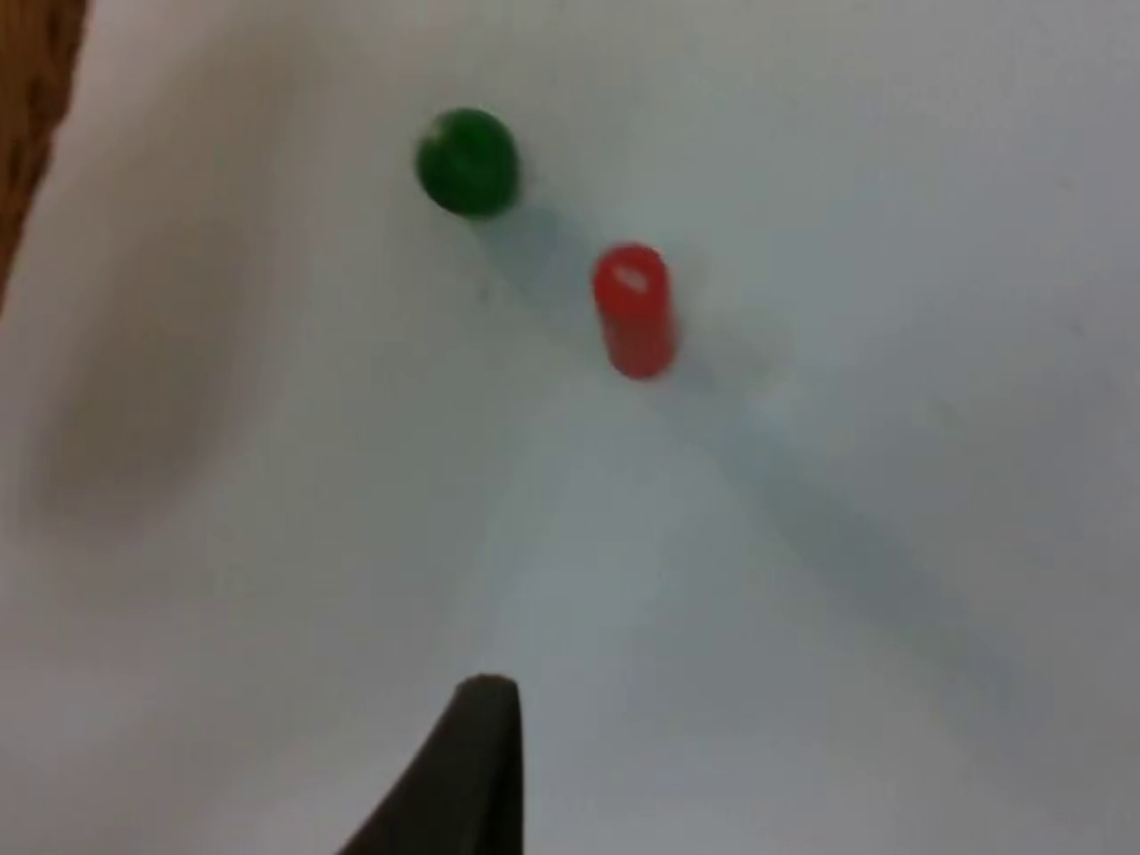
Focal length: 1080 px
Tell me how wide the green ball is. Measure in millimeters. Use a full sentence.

The width across the green ball works out to 44 mm.

